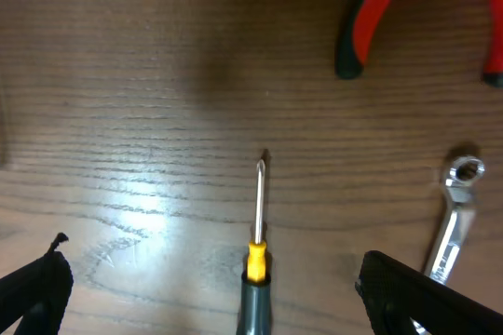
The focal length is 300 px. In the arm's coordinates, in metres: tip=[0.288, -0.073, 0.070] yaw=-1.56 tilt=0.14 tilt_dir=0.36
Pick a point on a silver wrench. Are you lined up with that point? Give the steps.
Silver wrench: at (464, 172)
Where the gripper would land: (220, 183)
Offset right in the image ≈ 0.130 m
Offset up in the image ≈ 0.013 m
Image right, in the arm's axes = (cos(yaw), sin(yaw)) = (cos(-1.56), sin(-1.56)) = (0.011, -1.000)
Image up, in the arm's axes = (-sin(yaw), cos(yaw)) = (1.000, 0.011)
Move = offset right * image right + offset up * image up = 0.130 * (0.011, -1.000) + 0.013 * (1.000, 0.011) = (0.014, -0.130) m
Goal = tip + move = (0.288, -0.073) + (0.014, -0.130) = (0.302, -0.203) m
Distance to move = sqrt(0.014^2 + (-0.130)^2) = 0.131 m
Lined up (within 0.02 m)? 0.131 >= 0.02, so no
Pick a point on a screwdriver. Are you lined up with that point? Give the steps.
Screwdriver: at (255, 305)
Where the gripper would land: (220, 183)
Offset right in the image ≈ 0.022 m
Offset up in the image ≈ -0.071 m
Image right, in the arm's axes = (cos(yaw), sin(yaw)) = (cos(-1.56), sin(-1.56)) = (0.011, -1.000)
Image up, in the arm's axes = (-sin(yaw), cos(yaw)) = (1.000, 0.011)
Move = offset right * image right + offset up * image up = 0.022 * (0.011, -1.000) + (-0.071) * (1.000, 0.011) = (-0.071, -0.023) m
Goal = tip + move = (0.288, -0.073) + (-0.071, -0.023) = (0.217, -0.096) m
Distance to move = sqrt((-0.071)^2 + (-0.023)^2) = 0.075 m
Lined up (within 0.02 m)? 0.075 >= 0.02, so no
